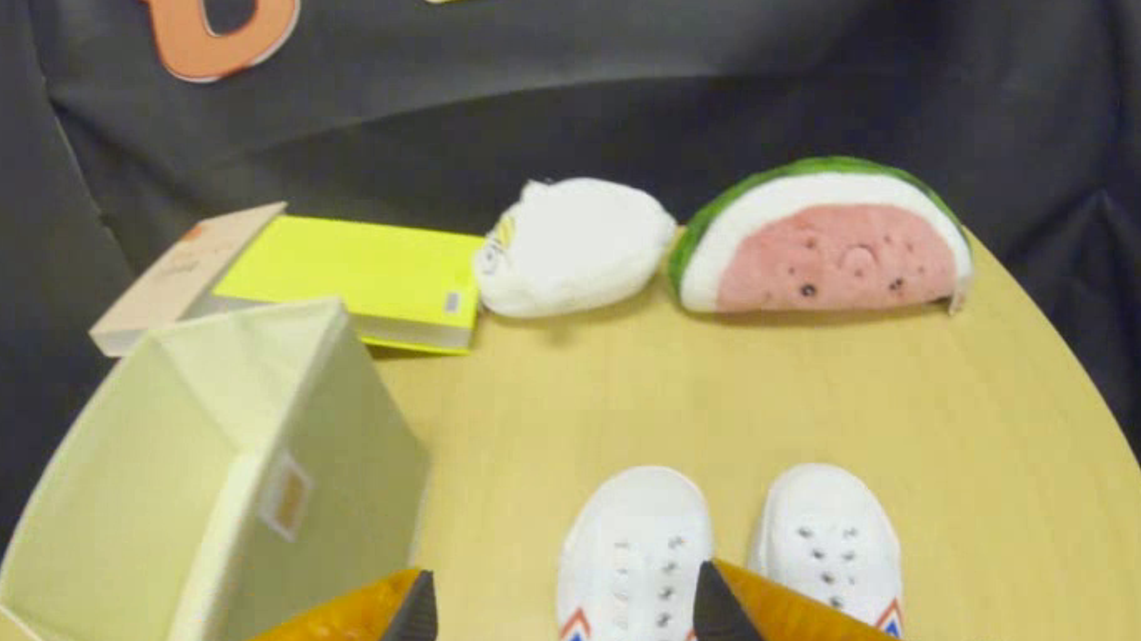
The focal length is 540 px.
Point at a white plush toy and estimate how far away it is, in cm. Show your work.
Position in the image: (573, 248)
Edge pixels: (477, 254), (671, 239)
Size in pixels = √((671 - 477)² + (254 - 239)²) = 195 px
Actual size ≈ 18.3 cm
Distance from the camera = focal length · actual size / size in pixels = 540 · 18.3 / 195 = 50.7 cm
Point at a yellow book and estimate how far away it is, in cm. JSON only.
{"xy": [395, 270], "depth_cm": 52.3}
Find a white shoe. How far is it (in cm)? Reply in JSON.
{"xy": [825, 548], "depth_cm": 24.8}
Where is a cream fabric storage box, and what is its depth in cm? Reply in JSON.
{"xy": [225, 498], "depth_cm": 36.2}
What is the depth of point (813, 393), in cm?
40.4
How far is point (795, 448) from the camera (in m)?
0.368
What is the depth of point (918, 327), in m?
0.435
